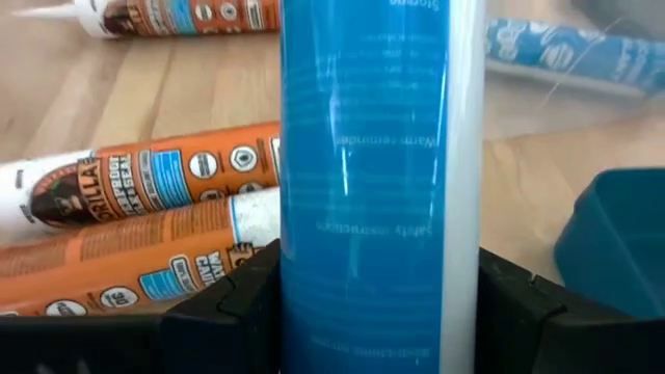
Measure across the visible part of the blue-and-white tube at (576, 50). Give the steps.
Actual size ≈ 4.5 cm
Endpoints: (571, 84), (580, 29)
Apparent size = √((580 − 571)² + (84 − 29)²) = 56 px
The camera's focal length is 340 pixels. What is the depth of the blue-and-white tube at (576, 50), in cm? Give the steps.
Depth = focal length × actual size / apparent size = 340 × 4.5 / 56 = 27.3 cm
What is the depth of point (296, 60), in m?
0.070
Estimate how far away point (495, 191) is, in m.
0.256
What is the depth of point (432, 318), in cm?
6.5
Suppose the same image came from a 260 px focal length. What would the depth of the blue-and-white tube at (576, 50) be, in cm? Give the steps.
Depth = focal length × actual size / apparent size = 260 × 4.5 / 56 = 20.9 cm
